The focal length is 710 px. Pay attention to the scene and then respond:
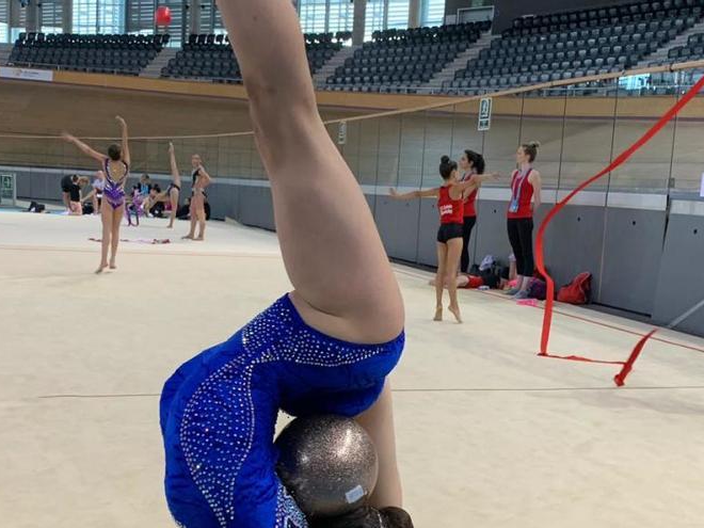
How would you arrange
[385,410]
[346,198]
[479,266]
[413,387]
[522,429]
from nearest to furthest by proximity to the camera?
[346,198]
[385,410]
[522,429]
[413,387]
[479,266]

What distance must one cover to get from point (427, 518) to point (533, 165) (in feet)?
26.8

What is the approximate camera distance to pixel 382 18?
31435 millimetres

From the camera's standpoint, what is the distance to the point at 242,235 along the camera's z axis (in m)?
17.2

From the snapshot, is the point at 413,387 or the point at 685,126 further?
the point at 685,126

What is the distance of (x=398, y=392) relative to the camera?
428 cm

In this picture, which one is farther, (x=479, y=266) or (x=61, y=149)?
(x=61, y=149)

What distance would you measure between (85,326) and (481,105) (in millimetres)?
6573

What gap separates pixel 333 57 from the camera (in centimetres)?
2865

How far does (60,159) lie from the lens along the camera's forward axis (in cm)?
2710

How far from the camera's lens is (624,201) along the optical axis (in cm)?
833

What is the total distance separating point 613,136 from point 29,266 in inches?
297

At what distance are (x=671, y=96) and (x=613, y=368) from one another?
4372 millimetres

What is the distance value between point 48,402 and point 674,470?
10.1ft

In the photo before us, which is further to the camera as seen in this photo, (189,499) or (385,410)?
(385,410)

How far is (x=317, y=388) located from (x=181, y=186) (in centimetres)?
2548

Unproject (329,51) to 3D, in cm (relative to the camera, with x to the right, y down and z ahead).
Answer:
(-94, -861, 2897)

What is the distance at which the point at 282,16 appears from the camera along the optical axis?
1274mm

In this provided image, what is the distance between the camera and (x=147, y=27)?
35140 millimetres

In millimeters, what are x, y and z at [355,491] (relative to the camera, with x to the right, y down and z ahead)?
(8, 490, 1544)

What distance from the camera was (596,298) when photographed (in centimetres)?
873

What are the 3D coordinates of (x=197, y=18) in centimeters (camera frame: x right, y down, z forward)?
(-734, -1168, 3373)

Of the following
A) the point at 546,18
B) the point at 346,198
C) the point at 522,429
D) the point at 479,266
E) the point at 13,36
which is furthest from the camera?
the point at 13,36
